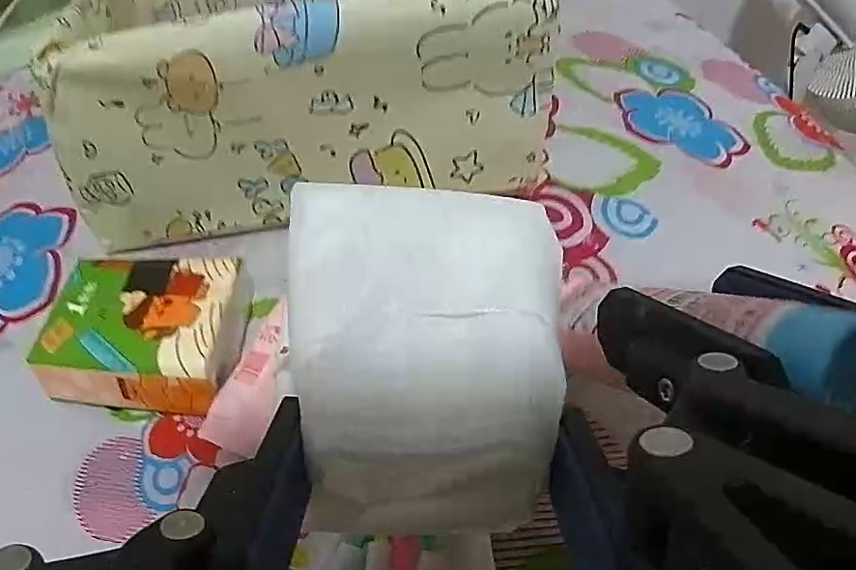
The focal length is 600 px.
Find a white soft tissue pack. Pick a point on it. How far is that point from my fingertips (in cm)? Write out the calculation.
Where the fingertips would meet: at (425, 415), depth ≈ 13.1 cm
White soft tissue pack: at (422, 301), depth ≈ 12.4 cm
Ahead = object depth − fingertip depth = 12.4 − 13.1 = -0.7 cm
Right of the fingertips ≈ -0.1 cm
Down from the fingertips ≈ -2.6 cm
Distance = √(ahead² + right² + down²) = √((-0.7)² + (-0.1)² + (-2.6)²) = 2.7 cm
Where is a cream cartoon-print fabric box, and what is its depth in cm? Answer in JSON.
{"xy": [224, 66], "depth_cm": 18.3}
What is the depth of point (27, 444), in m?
0.17
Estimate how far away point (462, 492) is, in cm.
10.8
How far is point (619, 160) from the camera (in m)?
0.29
